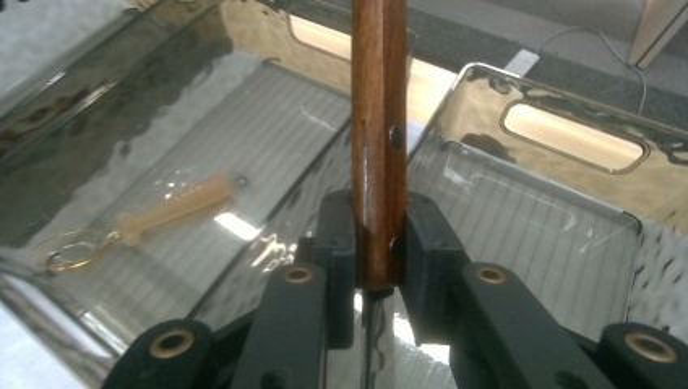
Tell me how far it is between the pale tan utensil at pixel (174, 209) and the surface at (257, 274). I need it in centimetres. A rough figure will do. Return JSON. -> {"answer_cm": 10}
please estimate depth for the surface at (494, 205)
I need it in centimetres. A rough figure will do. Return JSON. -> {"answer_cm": 26}
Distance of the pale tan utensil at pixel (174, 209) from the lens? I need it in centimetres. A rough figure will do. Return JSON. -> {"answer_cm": 25}
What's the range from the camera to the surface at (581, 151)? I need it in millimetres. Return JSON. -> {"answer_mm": 232}
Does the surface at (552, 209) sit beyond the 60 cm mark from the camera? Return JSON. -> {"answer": false}
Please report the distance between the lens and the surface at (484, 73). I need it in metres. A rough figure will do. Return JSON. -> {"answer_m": 0.22}
